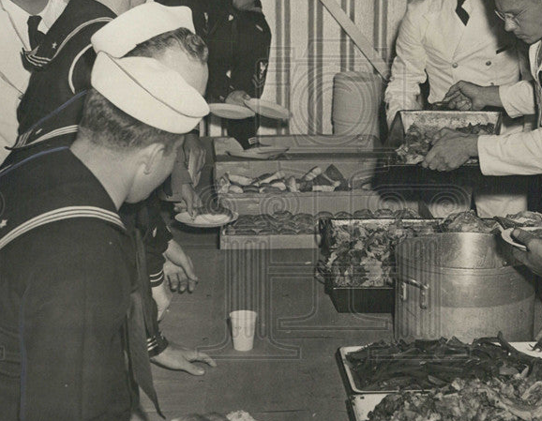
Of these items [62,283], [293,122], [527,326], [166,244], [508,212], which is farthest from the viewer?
[293,122]

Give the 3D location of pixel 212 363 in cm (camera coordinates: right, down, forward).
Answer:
(-16, 42, 247)

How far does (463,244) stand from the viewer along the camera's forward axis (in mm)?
2759

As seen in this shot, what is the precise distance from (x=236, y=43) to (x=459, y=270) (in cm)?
325

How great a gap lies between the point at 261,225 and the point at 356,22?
2.71 m

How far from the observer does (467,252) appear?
2756mm

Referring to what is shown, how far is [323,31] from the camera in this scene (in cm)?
597

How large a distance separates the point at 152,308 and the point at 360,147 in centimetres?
259

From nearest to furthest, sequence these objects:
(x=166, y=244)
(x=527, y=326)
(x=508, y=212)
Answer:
(x=527, y=326) < (x=166, y=244) < (x=508, y=212)

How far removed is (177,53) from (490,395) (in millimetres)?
1124

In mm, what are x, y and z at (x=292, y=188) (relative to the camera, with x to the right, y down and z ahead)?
(97, -98, 4101)

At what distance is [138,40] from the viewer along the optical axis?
230 centimetres

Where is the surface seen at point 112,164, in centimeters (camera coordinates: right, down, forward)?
(-35, -10, 204)

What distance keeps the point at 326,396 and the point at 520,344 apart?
0.55 m

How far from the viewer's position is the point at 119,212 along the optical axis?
2101 mm

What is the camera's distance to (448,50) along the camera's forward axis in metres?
4.66

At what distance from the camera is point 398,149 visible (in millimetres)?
3752

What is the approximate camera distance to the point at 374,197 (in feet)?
13.4

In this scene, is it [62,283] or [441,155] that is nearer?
[62,283]

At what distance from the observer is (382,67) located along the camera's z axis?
5941mm

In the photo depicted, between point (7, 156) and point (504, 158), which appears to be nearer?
point (7, 156)

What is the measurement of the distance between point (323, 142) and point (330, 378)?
110 inches

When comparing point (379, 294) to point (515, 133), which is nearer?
point (379, 294)
